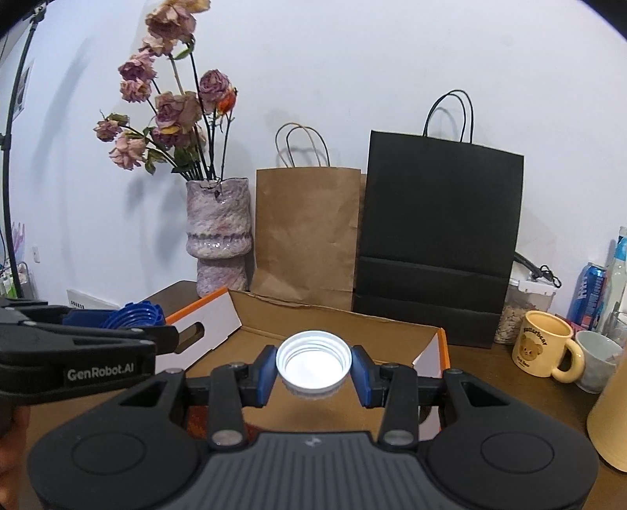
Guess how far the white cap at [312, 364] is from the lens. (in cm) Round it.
14 cm from the camera.

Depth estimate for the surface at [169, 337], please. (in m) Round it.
Roughly 0.15 m.

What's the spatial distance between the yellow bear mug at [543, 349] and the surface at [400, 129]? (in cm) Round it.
About 45 cm, straight-line.

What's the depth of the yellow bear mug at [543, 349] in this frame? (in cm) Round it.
33 cm.

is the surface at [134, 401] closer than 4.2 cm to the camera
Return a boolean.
False

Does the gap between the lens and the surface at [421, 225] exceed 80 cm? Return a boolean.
False

